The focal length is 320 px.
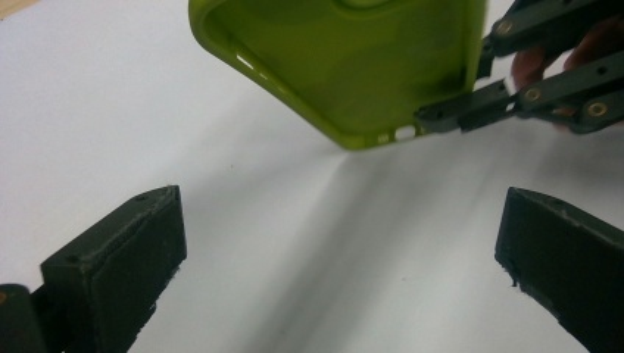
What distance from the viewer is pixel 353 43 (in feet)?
0.40

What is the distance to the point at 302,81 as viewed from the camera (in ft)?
0.46

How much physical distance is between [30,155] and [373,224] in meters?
0.22

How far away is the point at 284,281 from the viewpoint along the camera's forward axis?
176 mm

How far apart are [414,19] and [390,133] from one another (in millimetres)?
86

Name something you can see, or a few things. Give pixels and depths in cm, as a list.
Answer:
- green phone case (346, 66): 13.4 cm

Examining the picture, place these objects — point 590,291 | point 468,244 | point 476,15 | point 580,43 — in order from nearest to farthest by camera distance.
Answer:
point 590,291, point 476,15, point 580,43, point 468,244

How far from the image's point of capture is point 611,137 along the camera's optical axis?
248 mm

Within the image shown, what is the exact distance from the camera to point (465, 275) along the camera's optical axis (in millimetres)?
186

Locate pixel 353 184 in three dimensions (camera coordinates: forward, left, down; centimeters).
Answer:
(20.9, -2.7, 0.5)

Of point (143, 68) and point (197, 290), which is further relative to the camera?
point (143, 68)

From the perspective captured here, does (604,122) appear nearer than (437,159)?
Yes

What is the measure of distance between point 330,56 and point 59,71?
8.95 inches

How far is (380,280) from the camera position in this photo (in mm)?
180

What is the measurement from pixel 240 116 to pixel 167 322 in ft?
0.45

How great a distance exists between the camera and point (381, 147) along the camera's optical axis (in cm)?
22.4

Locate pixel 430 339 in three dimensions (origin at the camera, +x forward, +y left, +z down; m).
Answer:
(0.168, -0.062, 0.086)

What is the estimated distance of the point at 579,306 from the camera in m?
0.07
